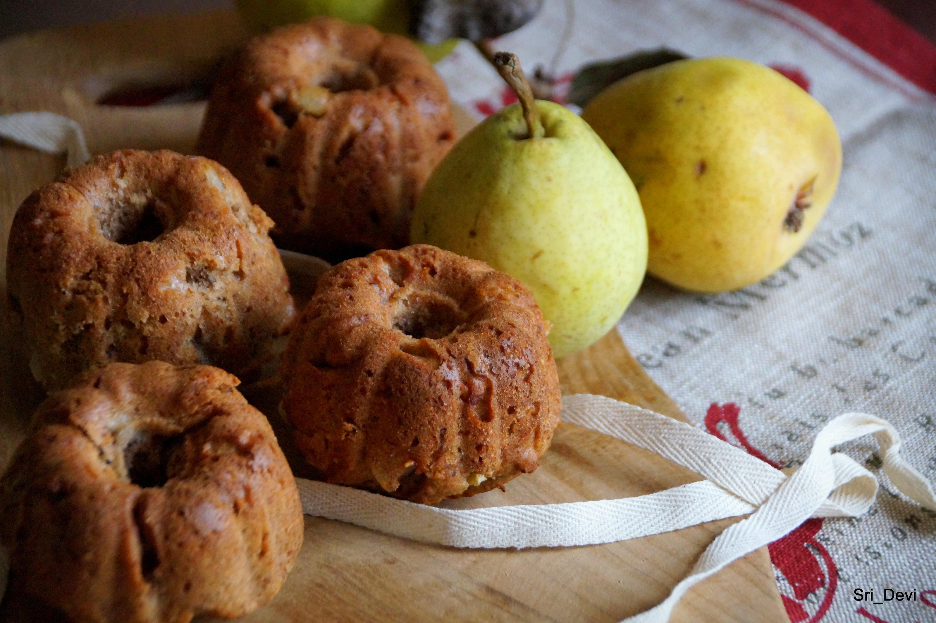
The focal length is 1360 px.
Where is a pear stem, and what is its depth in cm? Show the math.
Pixel: (520, 90)
Edge pixels: (503, 52), (541, 137)
Span in the image = √((541 − 503)² + (137 − 52)²) = 93 px
Actual span ≈ 2.5 cm
Distance = focal length × actual span / span in the image = 1360 × 2.5 / 93 = 36.6 cm
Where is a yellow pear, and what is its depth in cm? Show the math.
Pixel: (543, 215)
Edge pixels: (470, 134), (624, 308)
Span in the image = √((624 − 470)² + (308 − 134)²) = 232 px
Actual span ≈ 6.4 cm
Distance = focal length × actual span / span in the image = 1360 × 6.4 / 232 = 37.5 cm
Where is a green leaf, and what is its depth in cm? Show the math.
Pixel: (616, 72)
Edge pixels: (569, 91), (681, 52)
Span in the image = √((681 − 569)² + (91 − 52)²) = 119 px
Actual span ≈ 4.1 cm
Distance = focal length × actual span / span in the image = 1360 × 4.1 / 119 = 46.9 cm
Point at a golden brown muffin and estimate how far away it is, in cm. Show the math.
Pixel: (144, 268)
Edge pixels: (7, 266), (285, 271)
Span in the image = √((285 − 7)² + (271 − 266)²) = 278 px
Actual span ≈ 7.1 cm
Distance = focal length × actual span / span in the image = 1360 × 7.1 / 278 = 34.7 cm
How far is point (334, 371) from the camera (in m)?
0.331
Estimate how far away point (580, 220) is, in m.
0.370
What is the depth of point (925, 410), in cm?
40.3
